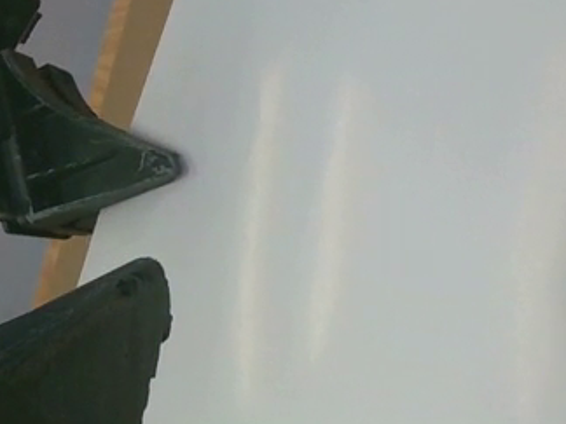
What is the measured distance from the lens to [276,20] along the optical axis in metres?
0.376

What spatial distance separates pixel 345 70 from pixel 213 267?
122 millimetres

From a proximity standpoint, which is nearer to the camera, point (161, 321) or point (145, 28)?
point (161, 321)

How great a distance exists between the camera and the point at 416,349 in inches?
11.89

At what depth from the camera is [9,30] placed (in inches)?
18.61

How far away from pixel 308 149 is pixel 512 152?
11.0cm

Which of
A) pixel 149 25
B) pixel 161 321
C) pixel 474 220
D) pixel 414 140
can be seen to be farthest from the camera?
pixel 149 25

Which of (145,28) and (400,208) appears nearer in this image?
(400,208)

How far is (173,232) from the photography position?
412 mm

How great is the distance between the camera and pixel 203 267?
0.396m

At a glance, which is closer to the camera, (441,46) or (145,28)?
(441,46)

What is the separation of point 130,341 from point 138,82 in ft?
2.093

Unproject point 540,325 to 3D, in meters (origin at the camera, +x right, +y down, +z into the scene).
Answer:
(0.092, 0.041, 0.259)

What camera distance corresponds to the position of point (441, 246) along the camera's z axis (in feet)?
0.973

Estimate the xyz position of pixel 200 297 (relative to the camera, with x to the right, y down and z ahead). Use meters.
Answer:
(-0.040, 0.043, 0.395)

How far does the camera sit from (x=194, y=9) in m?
0.419

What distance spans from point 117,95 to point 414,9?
0.538m

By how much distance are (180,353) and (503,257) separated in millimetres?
193

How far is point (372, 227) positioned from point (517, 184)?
74mm

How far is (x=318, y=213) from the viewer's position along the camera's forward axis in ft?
1.138

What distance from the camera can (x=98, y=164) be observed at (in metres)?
0.423

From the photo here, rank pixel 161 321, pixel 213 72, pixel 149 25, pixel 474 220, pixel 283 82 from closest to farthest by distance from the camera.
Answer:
1. pixel 161 321
2. pixel 474 220
3. pixel 283 82
4. pixel 213 72
5. pixel 149 25

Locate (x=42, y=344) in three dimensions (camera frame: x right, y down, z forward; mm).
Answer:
(-32, 18, 109)
